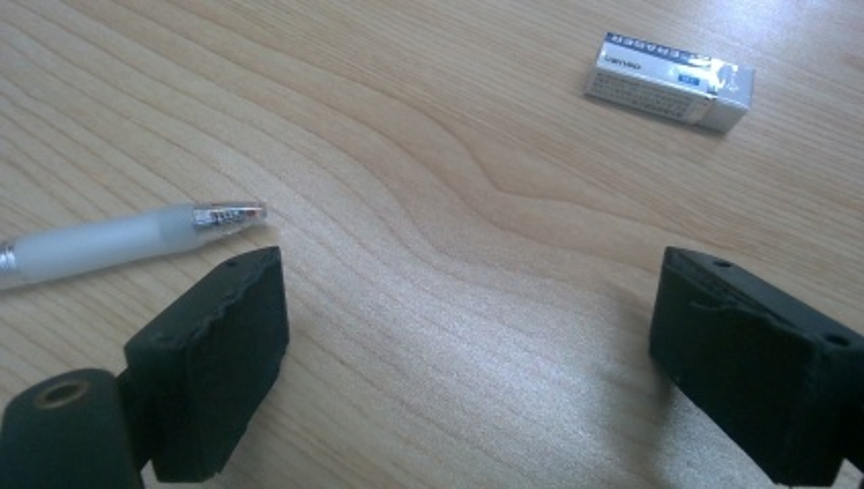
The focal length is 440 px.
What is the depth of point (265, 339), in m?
0.079
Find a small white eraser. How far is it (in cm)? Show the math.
Location: (665, 80)
Edges: (595, 62), (748, 103)
Span in the image = √((748 − 595)² + (103 − 62)²) = 158 px
Real span ≈ 4.3 cm
Distance from the camera = focal length × real span ÷ span in the image = 440 × 4.3 ÷ 158 = 12.0 cm
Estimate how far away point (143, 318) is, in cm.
10.3
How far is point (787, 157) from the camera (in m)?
0.126
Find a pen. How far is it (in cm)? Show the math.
Location: (64, 251)
Edges: (127, 216), (136, 260)
Span in the image = √((136 − 127)² + (260 − 216)²) = 45 px
Real span ≈ 1.1 cm
Distance from the camera = focal length × real span ÷ span in the image = 440 × 1.1 ÷ 45 = 10.8 cm
